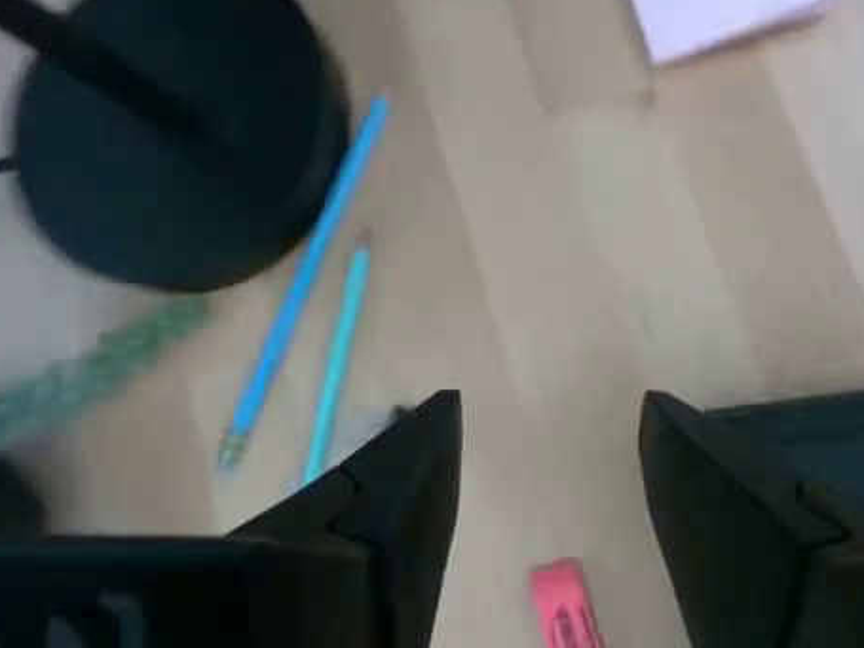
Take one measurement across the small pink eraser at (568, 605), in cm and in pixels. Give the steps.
Real span ≈ 2.1 cm
Edge pixels: (539, 613), (590, 600)
Apparent span = √((590 − 539)² + (613 − 600)²) = 53 px
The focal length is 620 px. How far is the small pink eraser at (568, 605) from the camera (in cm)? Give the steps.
Depth = focal length × real span ÷ apparent span = 620 × 2.1 ÷ 53 = 24.6 cm
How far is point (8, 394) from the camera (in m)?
0.252
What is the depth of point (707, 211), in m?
0.252
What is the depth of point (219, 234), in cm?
25.4
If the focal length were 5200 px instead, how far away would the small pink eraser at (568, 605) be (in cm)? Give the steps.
Depth = focal length × real span ÷ apparent span = 5200 × 2.1 ÷ 53 = 206.0 cm
